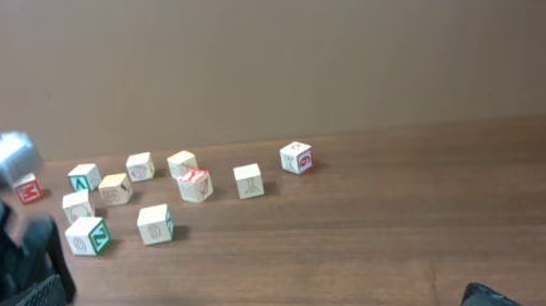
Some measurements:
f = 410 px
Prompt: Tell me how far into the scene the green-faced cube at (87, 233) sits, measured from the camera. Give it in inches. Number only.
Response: 17

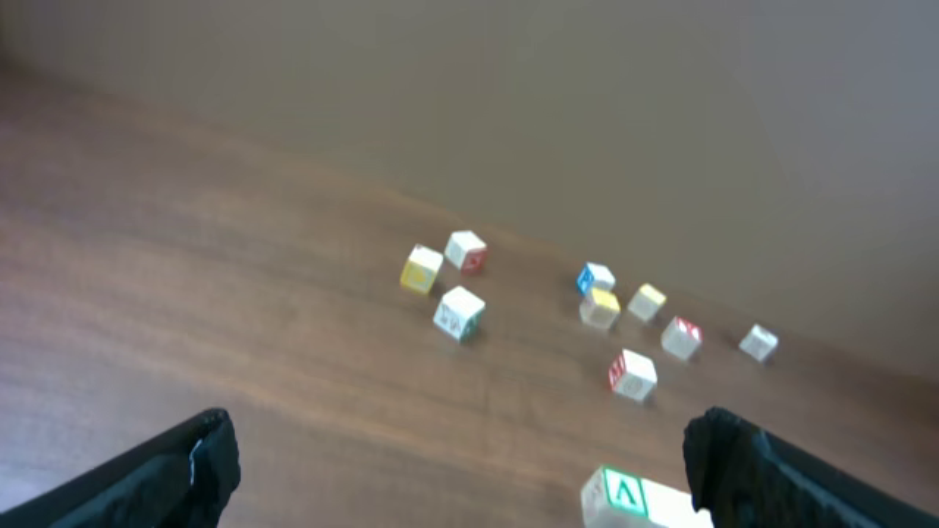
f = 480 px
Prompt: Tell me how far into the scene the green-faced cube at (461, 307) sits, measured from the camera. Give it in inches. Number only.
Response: 16

